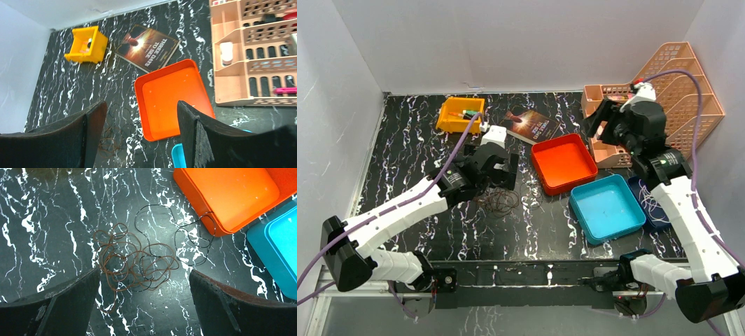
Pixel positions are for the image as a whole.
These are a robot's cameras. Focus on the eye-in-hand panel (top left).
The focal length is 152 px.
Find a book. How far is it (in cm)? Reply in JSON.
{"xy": [149, 47], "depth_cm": 52.5}
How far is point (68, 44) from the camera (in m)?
0.734
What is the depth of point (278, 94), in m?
0.348
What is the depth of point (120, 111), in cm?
51.4
